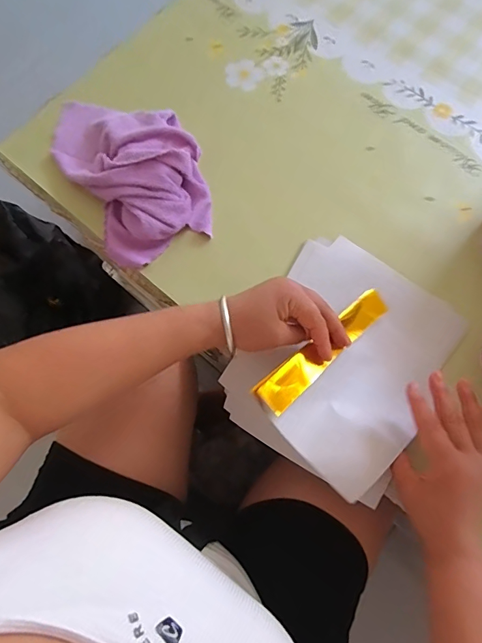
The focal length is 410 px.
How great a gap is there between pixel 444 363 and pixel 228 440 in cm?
43.8

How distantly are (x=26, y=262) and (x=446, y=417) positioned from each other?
0.831m

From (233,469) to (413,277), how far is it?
1.526 feet

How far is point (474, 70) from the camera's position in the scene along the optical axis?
612mm

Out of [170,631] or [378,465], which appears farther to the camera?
[378,465]

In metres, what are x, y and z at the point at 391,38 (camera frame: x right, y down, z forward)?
(0.222, -0.416, 0.636)

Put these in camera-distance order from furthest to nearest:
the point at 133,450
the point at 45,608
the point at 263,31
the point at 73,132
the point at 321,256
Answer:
the point at 263,31 → the point at 73,132 → the point at 321,256 → the point at 133,450 → the point at 45,608

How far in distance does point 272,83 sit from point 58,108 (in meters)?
0.306

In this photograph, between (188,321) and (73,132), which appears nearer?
(188,321)

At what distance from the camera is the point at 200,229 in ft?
1.726

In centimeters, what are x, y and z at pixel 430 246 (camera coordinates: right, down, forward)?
(24.3, -9.4, 53.1)

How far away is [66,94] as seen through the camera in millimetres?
612

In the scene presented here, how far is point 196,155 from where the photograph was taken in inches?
21.07

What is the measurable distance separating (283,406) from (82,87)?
543 mm

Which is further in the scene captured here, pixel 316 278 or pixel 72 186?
pixel 72 186

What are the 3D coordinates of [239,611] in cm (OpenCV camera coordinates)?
(-0.1, 21.2, 28.5)

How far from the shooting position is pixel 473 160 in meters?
0.563

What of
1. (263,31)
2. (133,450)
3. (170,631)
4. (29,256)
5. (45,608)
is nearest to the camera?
(45,608)

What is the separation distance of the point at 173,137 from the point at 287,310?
0.295 m

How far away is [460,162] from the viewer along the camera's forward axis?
1.843 ft

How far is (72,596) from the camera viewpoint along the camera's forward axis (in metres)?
0.225

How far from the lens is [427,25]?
0.642 metres

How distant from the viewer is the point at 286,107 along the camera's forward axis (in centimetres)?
60.9
